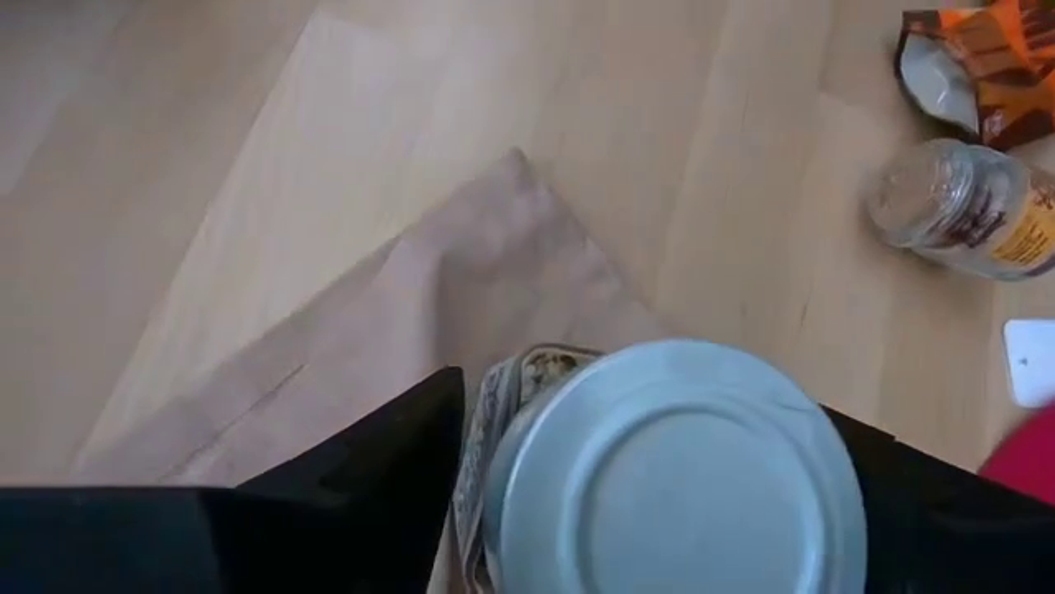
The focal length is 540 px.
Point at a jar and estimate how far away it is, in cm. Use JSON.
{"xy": [961, 205], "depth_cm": 17.7}
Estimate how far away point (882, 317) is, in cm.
20.1
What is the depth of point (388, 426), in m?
0.077
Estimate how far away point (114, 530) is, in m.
0.035
